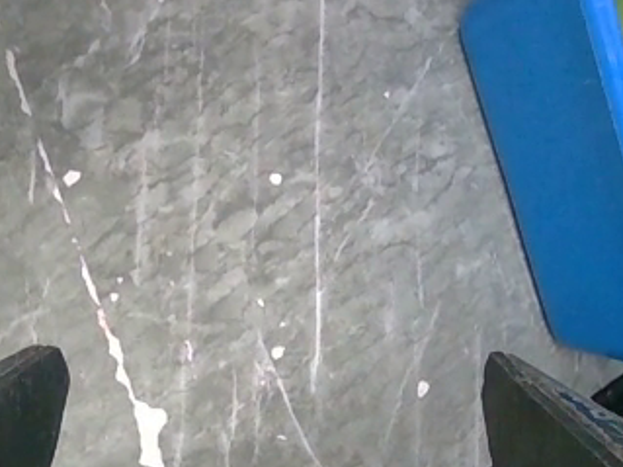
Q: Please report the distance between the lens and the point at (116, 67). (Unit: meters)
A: 0.379
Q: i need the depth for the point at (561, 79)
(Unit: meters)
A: 0.437
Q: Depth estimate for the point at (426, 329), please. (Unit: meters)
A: 0.474
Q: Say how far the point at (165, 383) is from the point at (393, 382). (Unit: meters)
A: 0.146
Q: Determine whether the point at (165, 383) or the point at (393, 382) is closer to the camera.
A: point at (165, 383)
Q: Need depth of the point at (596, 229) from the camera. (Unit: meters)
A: 0.451
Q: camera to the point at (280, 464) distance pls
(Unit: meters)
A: 0.411
